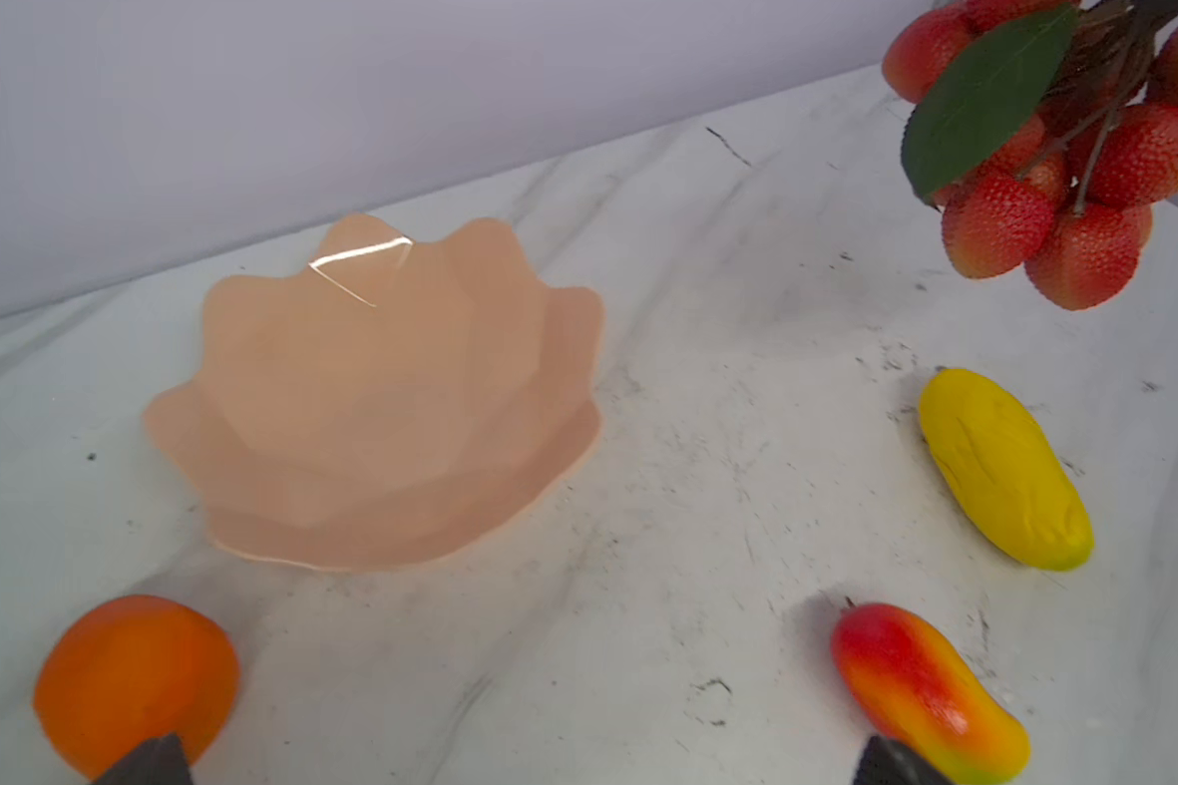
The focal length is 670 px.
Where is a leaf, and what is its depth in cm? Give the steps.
Pixel: (985, 95)
Edge pixels: (954, 59), (1021, 126)
Apparent span = sqrt((1021 - 954)^2 + (126 - 59)^2) = 95 px
True span: about 3.5 cm
Distance = focal length * true span / apparent span = 670 * 3.5 / 95 = 24.7 cm
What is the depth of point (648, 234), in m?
0.544
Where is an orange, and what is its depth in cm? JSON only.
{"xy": [141, 668], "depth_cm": 27.5}
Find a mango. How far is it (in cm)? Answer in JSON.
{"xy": [985, 440], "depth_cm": 36.0}
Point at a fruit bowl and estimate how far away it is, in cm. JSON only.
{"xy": [380, 415], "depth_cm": 42.5}
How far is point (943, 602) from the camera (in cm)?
34.8
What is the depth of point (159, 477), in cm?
41.2
